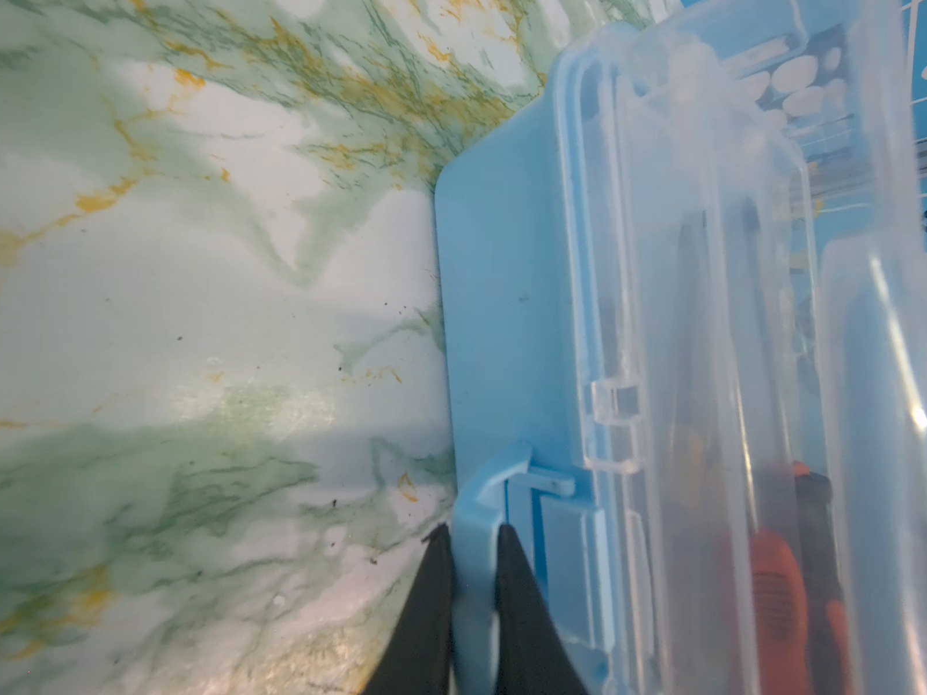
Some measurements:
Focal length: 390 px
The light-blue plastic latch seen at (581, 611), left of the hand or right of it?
right
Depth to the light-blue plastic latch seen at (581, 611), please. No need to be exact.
0.10 metres
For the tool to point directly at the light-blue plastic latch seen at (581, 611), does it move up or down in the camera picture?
down
